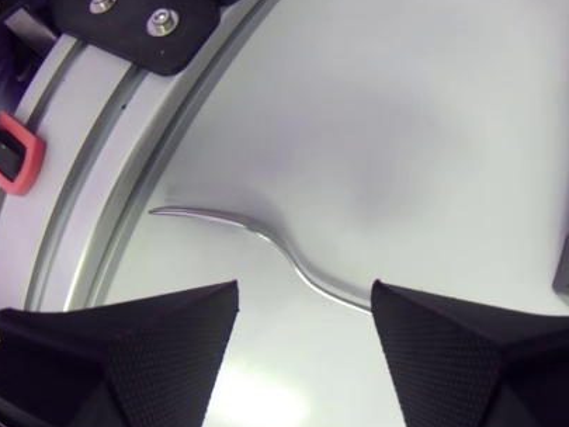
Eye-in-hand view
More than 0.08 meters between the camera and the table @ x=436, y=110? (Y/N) Y
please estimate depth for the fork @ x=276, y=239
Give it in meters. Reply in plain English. Around 0.154 meters.
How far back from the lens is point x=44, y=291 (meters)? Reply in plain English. It's roughly 0.110 meters from the lens.
